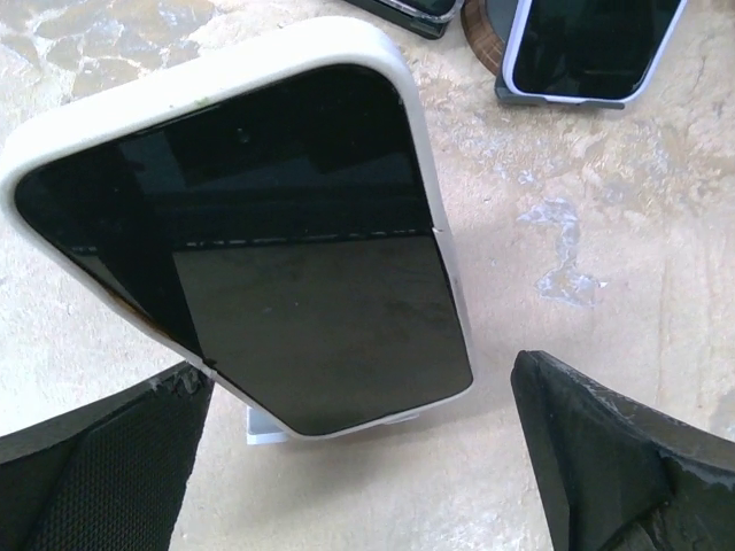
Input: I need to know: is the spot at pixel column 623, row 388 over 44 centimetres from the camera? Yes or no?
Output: No.
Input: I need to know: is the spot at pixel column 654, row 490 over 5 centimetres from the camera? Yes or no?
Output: Yes.
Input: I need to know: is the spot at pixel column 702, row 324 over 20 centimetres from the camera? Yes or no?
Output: Yes.
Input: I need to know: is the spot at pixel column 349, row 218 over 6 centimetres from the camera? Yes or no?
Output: Yes.
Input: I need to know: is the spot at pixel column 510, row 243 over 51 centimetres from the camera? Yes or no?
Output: No.
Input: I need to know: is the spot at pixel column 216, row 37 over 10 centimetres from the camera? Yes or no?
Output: Yes.
